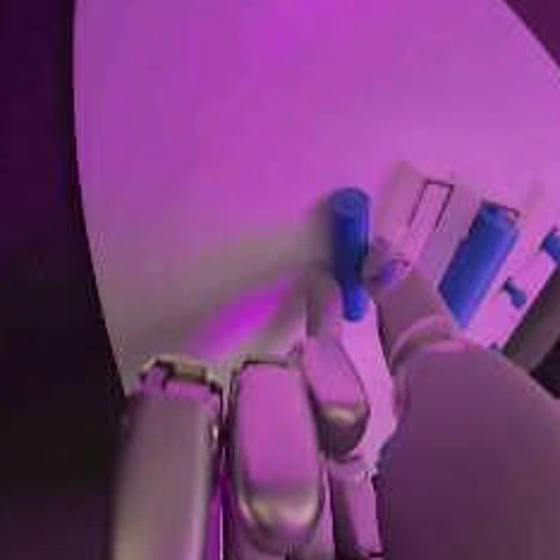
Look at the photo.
How far away from the viewer does the small blue peg seen at (352,247) sit?
Approximately 12 centimetres.
Need depth of the surface at (556,61) from the camera.
Maybe 12 centimetres.
What distance is the surface at (290,144) from the camera at?
That's 11 centimetres.
I'd like the distance from the camera to the surface at (386,27).
It's about 9 centimetres away.
Pick the farther one: the surface at (187,96) or the surface at (151,341).
The surface at (151,341) is the farther one.
How far is the surface at (501,329) from me, looking through this camera?
It's about 27 centimetres away.
